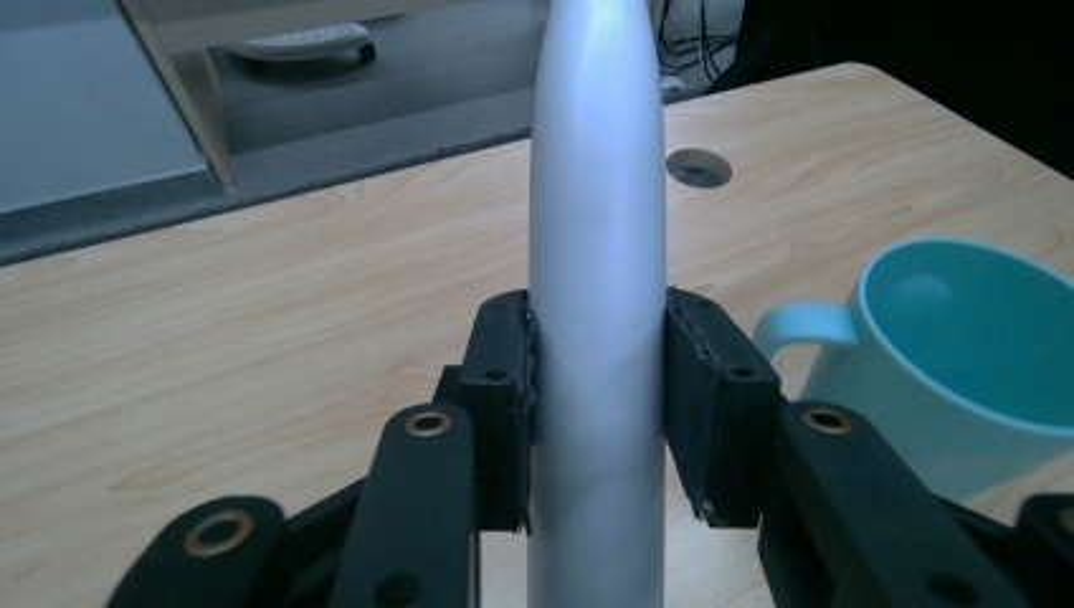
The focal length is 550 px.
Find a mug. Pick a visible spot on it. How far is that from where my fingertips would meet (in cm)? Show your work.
Where the fingertips would meet: pixel (584, 340), depth ≈ 11.4 cm
Mug: pixel (951, 368), depth ≈ 24.6 cm
Ahead = object depth - fingertip depth = 24.6 - 11.4 = 13.2 cm
Right of the fingertips ≈ 17.7 cm
Down from the fingertips ≈ 2.1 cm
Straight-line distance = sqrt(ahead^2 + right^2 + down^2) = sqrt(13.2^2 + 17.7^2 + 2.1^2) = 22.2 cm
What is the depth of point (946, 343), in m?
0.244
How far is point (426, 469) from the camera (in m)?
0.062
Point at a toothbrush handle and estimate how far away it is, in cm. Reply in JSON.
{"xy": [596, 315], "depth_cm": 9.1}
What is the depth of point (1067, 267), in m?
0.346
